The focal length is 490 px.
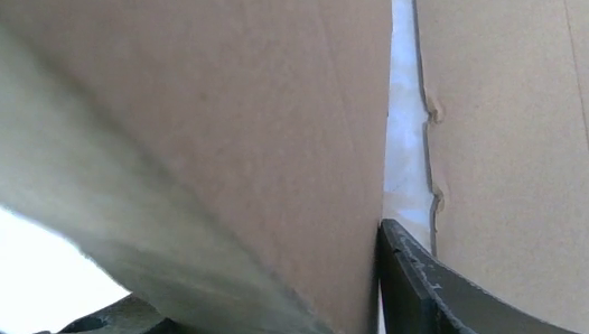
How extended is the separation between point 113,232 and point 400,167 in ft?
0.461

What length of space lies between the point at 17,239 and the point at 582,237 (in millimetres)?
217

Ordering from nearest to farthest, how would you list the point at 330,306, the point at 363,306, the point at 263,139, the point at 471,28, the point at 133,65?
the point at 133,65 < the point at 263,139 < the point at 330,306 < the point at 363,306 < the point at 471,28

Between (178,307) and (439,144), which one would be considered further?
(439,144)

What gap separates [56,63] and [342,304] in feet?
0.236

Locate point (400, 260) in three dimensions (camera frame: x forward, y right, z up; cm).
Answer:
(10.6, 2.3, -2.1)

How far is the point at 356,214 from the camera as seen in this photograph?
109 mm

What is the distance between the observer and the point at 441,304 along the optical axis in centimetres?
8.1

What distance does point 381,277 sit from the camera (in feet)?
0.392

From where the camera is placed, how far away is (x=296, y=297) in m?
0.073

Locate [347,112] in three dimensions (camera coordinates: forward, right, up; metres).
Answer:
(0.105, 0.012, 0.012)

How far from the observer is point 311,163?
8.2 cm

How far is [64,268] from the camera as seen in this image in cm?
19.5

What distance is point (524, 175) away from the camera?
174 mm

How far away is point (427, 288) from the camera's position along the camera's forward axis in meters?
0.090

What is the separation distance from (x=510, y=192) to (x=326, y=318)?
0.117 m

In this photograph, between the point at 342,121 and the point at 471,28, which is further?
the point at 471,28

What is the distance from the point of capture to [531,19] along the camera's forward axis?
187 mm

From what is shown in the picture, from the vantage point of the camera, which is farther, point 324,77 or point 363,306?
point 363,306

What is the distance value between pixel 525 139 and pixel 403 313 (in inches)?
4.78

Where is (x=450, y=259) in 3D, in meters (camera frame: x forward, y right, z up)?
(0.171, 0.056, -0.033)

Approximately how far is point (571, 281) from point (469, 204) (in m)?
0.044

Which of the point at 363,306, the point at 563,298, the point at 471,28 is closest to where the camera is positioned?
the point at 363,306
